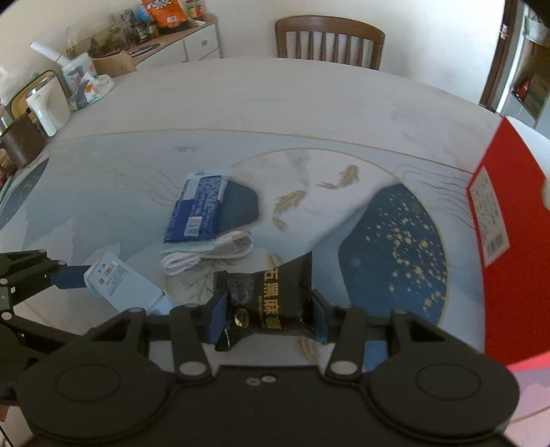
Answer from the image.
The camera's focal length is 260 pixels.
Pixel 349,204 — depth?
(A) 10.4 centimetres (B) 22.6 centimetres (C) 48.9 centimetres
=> (B) 22.6 centimetres
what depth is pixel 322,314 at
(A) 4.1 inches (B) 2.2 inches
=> (A) 4.1 inches
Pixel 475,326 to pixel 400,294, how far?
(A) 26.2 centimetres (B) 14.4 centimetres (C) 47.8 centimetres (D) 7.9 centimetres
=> (D) 7.9 centimetres
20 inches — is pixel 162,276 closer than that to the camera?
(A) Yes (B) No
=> (A) Yes
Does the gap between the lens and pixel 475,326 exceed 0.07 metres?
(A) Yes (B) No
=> (A) Yes
